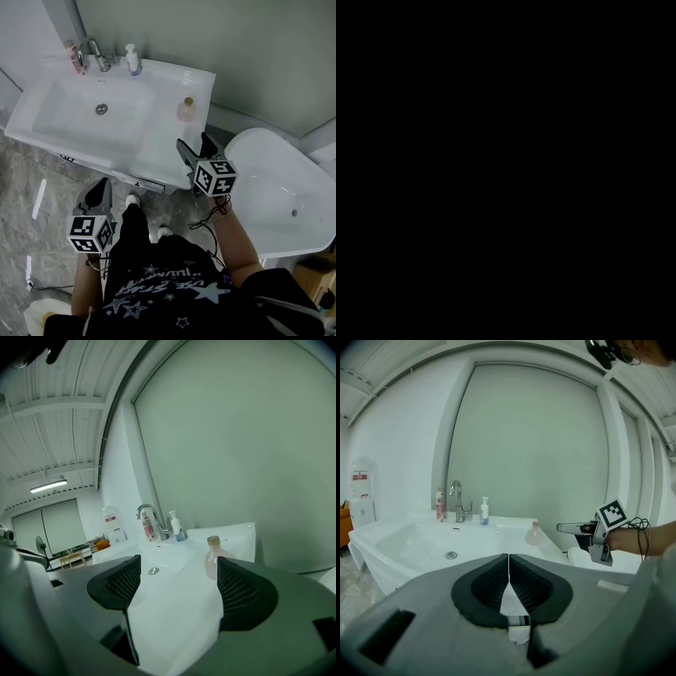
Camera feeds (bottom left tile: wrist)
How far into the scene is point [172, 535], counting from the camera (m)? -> About 0.627 m.
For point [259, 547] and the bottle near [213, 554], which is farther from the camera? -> Farther: point [259, 547]
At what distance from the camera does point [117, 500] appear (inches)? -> 62.5 in, roughly.
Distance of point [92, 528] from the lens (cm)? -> It's roughly 351.3 cm from the lens.
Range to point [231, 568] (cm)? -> It's 5.9 cm away.
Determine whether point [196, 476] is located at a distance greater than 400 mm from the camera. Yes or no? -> Yes.
